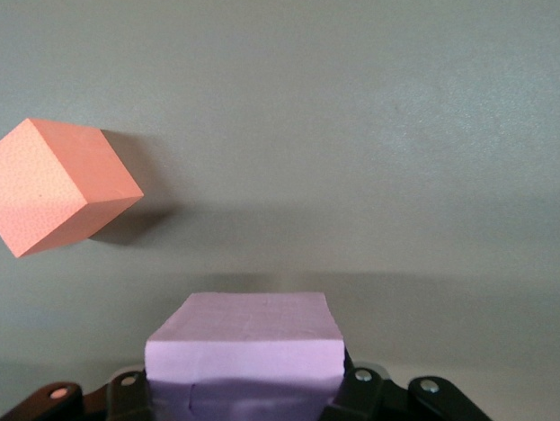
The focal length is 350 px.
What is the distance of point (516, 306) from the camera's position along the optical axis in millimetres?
228

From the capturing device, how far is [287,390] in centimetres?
10.8

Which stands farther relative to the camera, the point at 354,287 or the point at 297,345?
the point at 354,287

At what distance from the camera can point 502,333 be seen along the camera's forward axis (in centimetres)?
23.0

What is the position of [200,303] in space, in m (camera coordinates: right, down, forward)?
(-0.034, 0.040, 0.148)

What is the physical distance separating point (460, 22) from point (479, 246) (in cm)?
14.1

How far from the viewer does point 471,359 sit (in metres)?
0.23

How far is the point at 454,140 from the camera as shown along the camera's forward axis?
0.726 feet

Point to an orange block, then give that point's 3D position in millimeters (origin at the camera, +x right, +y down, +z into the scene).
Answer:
(56,188), at (-125, -12, 192)

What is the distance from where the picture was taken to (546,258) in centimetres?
22.2

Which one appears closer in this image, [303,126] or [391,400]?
[391,400]

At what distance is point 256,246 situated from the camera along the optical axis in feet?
0.81

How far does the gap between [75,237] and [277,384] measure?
0.642 feet

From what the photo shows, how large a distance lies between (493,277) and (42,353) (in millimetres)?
344

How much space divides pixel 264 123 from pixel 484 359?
21.8cm

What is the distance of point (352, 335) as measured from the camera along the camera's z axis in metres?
0.24

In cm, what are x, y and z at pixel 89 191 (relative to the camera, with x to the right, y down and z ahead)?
(-11.0, -1.1, 19.9)

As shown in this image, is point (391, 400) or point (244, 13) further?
point (244, 13)
